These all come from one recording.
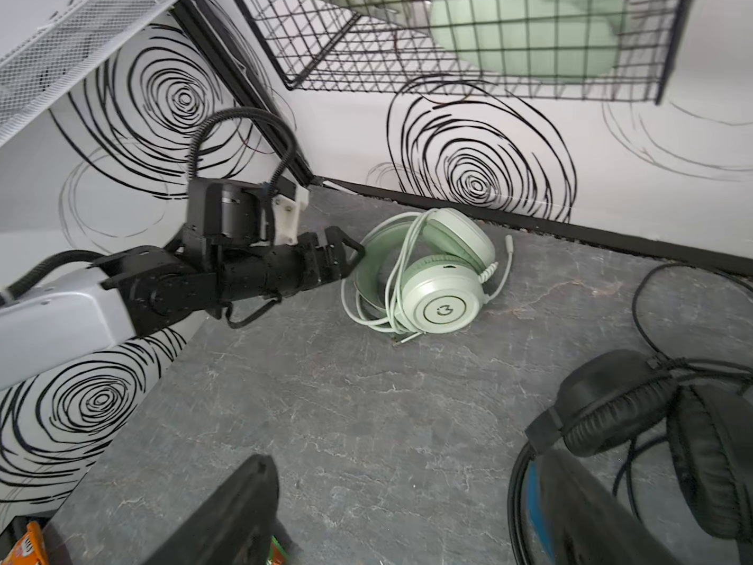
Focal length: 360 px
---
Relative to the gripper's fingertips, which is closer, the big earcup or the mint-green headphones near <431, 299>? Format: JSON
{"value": "big earcup"}

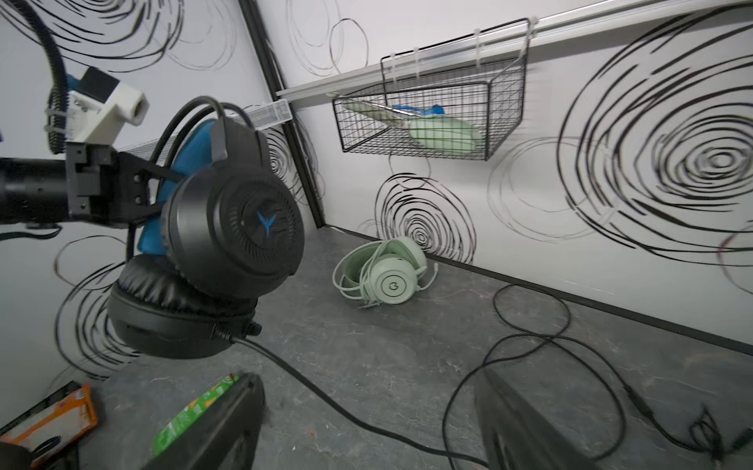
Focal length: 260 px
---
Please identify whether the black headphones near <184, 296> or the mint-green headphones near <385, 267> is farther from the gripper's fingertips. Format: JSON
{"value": "mint-green headphones"}

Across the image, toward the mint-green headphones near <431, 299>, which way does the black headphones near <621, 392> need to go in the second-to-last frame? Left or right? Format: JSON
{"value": "left"}

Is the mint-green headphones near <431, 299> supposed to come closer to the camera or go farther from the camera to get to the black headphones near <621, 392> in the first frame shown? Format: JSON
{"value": "closer"}

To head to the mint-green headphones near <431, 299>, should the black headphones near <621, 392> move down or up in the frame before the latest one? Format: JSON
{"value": "up"}

